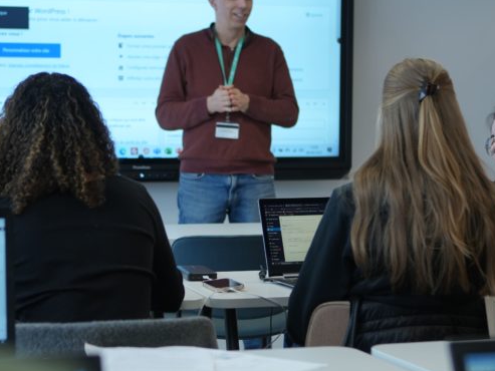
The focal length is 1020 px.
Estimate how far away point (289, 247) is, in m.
3.732
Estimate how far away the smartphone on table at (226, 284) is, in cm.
351.2
